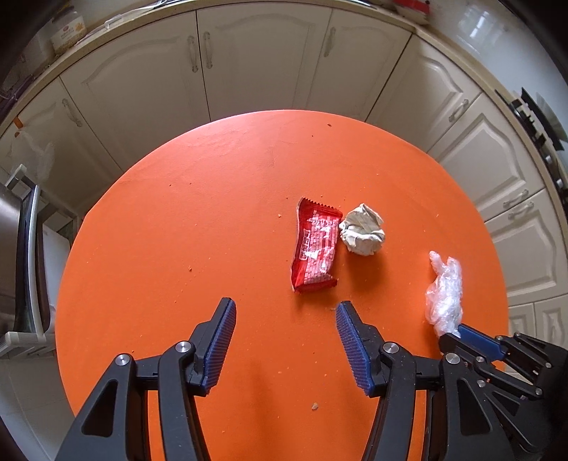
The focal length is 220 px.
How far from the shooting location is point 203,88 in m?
0.56

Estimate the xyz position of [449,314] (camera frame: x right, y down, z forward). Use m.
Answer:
(0.143, 0.057, 0.144)

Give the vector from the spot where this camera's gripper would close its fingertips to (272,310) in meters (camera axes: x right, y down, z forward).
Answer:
(-0.009, 0.013, 0.033)

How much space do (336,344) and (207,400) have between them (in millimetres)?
114

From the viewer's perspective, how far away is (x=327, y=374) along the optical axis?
153 mm

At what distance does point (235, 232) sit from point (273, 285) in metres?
0.05

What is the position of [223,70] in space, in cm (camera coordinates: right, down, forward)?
(-19.9, -57.5, 51.6)

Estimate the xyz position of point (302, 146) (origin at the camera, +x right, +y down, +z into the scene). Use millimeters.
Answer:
(18, -105, 208)

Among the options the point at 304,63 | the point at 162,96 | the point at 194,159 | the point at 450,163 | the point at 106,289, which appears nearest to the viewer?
the point at 106,289

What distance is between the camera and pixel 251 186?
0.622ft

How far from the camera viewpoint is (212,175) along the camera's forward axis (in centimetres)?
18.9

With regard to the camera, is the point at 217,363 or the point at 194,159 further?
the point at 194,159

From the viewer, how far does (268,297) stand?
0.17 m

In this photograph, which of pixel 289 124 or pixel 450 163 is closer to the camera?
pixel 289 124

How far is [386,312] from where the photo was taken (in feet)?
0.56

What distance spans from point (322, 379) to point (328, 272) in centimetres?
8.8

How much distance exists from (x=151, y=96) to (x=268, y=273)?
2.377 feet

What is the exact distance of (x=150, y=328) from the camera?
0.479 ft

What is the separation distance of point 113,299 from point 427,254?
0.30 metres

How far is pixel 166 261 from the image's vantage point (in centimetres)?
16.3

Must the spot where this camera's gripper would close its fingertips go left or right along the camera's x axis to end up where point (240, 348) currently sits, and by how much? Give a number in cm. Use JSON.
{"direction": "left", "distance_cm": 3.3}

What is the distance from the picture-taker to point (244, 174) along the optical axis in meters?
0.19

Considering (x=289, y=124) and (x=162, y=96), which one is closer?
(x=289, y=124)

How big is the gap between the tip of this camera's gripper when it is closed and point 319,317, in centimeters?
4.9

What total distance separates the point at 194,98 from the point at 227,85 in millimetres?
123

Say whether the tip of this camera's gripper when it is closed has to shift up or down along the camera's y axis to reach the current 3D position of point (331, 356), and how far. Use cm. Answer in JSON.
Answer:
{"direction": "down", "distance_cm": 5.2}

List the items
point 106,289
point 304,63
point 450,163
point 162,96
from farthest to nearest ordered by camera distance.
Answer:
1. point 450,163
2. point 304,63
3. point 162,96
4. point 106,289
